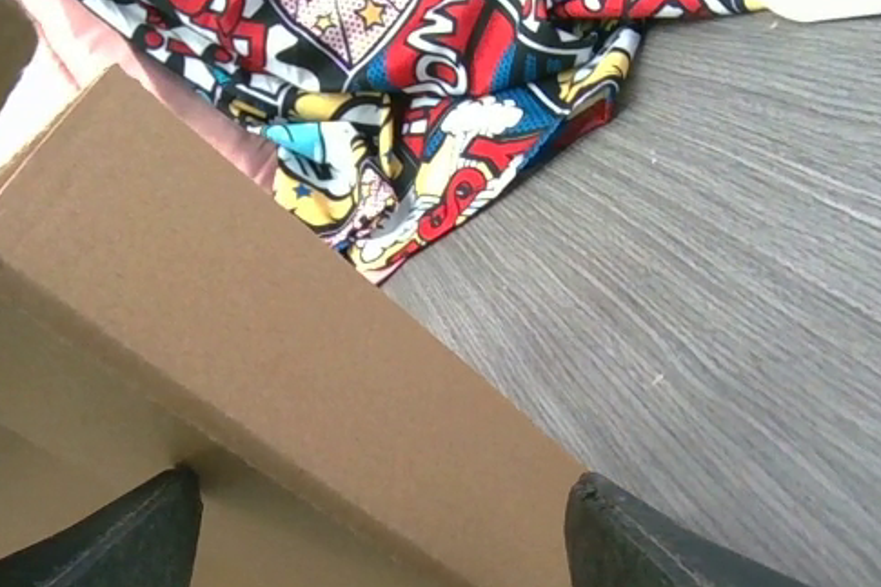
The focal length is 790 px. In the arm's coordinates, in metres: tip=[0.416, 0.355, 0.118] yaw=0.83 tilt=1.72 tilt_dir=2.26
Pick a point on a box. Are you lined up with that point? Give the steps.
Box: pixel (29, 360)
Spot straight below the gripper: (375, 484)
Offset right in the picture ≈ -0.023 m
Offset up in the picture ≈ -0.002 m
Picture right, in the arm's axes = (cos(yaw), sin(yaw)) = (cos(0.83), sin(0.83)) = (0.675, 0.738)
Picture up, in the arm's axes = (-sin(yaw), cos(yaw)) = (-0.738, 0.675)
Move = offset right × picture right + offset up × picture up = -0.023 × (0.675, 0.738) + (-0.002) × (-0.738, 0.675) = (-0.014, -0.018) m
Target = tip + move = (0.416, 0.355) + (-0.014, -0.018) = (0.402, 0.337) m
Length of the move = √((-0.014)² + (-0.018)²) = 0.023 m
Lined up (within 0.02 m)? 0.023 ≥ 0.02, so no
